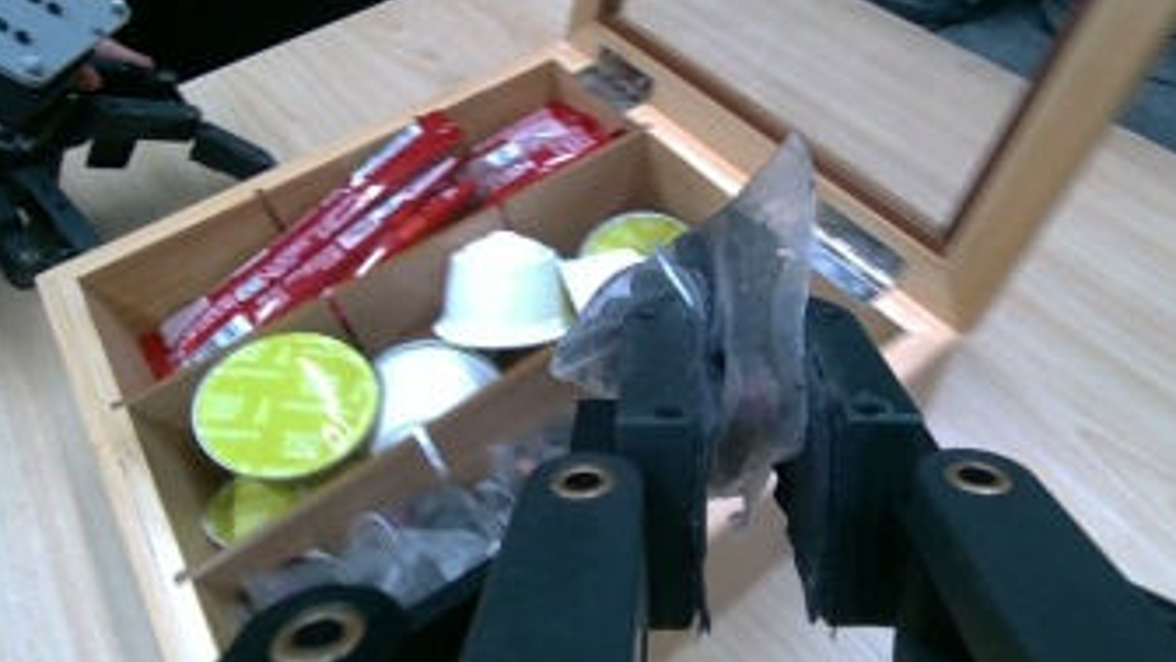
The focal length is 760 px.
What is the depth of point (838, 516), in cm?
7.9
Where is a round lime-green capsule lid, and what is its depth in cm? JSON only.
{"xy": [285, 408], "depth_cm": 23.5}
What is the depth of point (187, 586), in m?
0.20
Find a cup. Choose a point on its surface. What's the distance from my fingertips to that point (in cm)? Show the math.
Where the fingertips would meet: pixel (727, 359), depth ≈ 11.2 cm
Cup: pixel (505, 309), depth ≈ 26.1 cm
Forward = object depth − fingertip depth = 26.1 − 11.2 = 14.9 cm
Right of the fingertips ≈ -6.4 cm
Down from the fingertips ≈ -0.6 cm
Straight-line distance = √(forward² + right² + down²) = √(14.9² + (-6.4)² + (-0.6)²) = 16.2 cm
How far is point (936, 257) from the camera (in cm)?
24.1
